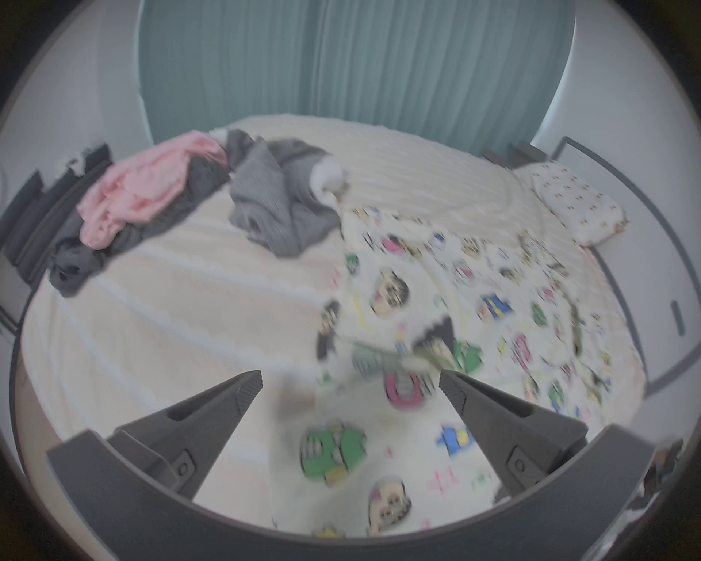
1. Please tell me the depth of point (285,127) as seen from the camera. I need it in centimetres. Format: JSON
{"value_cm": 64.1}
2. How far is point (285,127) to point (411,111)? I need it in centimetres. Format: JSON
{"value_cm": 91.1}
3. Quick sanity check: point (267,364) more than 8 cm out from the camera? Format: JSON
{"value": true}
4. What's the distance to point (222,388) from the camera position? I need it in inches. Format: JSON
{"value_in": 2.5}
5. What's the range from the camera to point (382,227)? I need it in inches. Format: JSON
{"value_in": 10.0}
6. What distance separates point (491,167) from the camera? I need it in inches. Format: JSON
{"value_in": 31.7}
